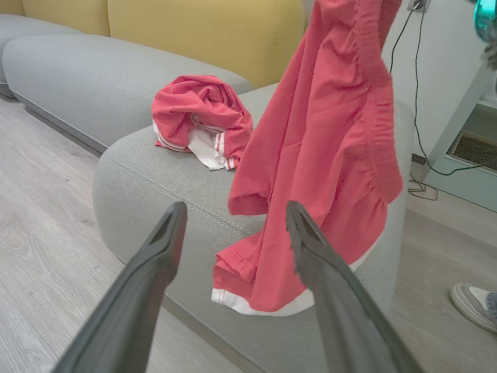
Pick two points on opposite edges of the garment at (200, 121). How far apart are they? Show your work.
Actual size ≈ 13.6 cm
Endpoints: (187, 151), (219, 79)
Size in the image = √((219 − 187)² + (151 − 79)²) = 79 px
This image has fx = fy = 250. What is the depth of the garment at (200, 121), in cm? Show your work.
Distance from the camera = focal length × actual size / size in the image = 250 × 13.6 / 79 = 43.0 cm
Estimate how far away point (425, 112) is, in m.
1.260
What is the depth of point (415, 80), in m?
1.226
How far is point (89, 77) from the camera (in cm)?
87.2
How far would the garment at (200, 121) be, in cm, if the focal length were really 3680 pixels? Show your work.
Distance from the camera = focal length × actual size / size in the image = 3680 × 13.6 / 79 = 633.5 cm
